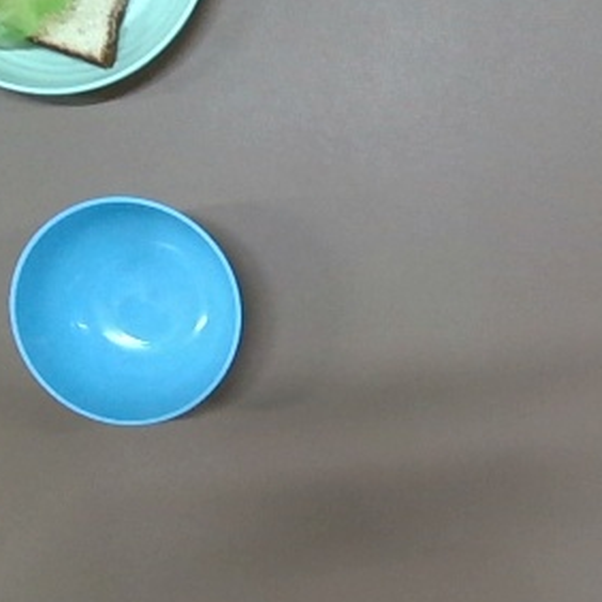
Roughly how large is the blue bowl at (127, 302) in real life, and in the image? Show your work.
True size ~ 13.2 cm
Edges: (11, 310), (240, 310)
Apparent size = 240 - 11 = 229 px
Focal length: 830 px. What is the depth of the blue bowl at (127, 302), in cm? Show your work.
Depth = focal length * true size / apparent size = 830 * 13.2 / 229 = 47.8 cm
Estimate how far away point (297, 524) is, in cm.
56.1
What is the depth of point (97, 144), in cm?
51.6
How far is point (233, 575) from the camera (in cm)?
56.7
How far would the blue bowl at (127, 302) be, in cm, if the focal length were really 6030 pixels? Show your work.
Depth = focal length * true size / apparent size = 6030 * 13.2 / 229 = 347.6 cm
